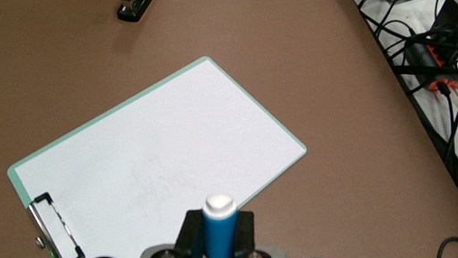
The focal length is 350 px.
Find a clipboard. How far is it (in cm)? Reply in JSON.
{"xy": [109, 190], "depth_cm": 41.2}
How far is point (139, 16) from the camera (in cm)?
59.7
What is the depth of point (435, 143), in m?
0.485
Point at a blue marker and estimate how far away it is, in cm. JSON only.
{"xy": [219, 209], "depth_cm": 14.7}
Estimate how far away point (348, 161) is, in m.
0.454
